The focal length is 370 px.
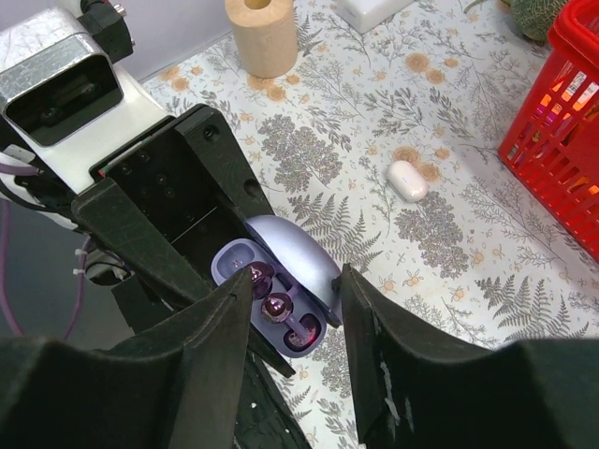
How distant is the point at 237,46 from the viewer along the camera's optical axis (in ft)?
1.955

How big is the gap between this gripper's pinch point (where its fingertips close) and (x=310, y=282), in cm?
0.7

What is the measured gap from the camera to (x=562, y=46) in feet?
1.104

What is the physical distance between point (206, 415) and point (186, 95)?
0.636 m

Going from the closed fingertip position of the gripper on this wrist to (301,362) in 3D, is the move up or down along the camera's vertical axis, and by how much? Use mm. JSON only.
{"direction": "down", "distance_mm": 156}

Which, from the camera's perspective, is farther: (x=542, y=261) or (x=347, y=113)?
(x=347, y=113)

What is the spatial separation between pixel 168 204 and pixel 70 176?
0.045 m

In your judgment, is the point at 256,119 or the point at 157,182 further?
the point at 256,119

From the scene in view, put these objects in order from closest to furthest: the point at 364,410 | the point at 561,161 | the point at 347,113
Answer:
the point at 364,410, the point at 561,161, the point at 347,113

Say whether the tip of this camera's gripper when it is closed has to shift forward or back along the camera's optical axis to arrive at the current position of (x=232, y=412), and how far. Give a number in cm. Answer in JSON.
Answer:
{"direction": "back", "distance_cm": 4.0}

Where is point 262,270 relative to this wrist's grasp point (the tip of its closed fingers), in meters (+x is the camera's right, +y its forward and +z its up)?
(-0.015, 0.015, 0.000)

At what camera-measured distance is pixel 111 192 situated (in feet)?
0.514

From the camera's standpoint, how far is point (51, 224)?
1.880 ft

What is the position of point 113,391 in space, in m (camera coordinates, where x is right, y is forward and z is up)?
(-0.024, 0.047, -0.021)

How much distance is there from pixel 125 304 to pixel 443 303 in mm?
441

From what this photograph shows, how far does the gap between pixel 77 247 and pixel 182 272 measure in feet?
1.576

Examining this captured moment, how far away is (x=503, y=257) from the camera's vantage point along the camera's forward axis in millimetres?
501

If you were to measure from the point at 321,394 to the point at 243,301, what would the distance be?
390 millimetres

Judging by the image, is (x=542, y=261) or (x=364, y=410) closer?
(x=364, y=410)

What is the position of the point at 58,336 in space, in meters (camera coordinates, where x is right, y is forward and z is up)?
(-0.343, 0.517, -0.153)

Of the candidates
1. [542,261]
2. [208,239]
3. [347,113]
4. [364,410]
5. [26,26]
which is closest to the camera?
[364,410]

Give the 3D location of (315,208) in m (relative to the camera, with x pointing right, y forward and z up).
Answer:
(0.024, 0.545, 0.030)

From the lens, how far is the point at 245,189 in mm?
184

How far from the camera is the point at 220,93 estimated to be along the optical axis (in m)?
0.625

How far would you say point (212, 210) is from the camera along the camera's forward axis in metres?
0.206

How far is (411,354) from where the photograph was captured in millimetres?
62

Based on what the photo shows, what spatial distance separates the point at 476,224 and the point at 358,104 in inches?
10.32
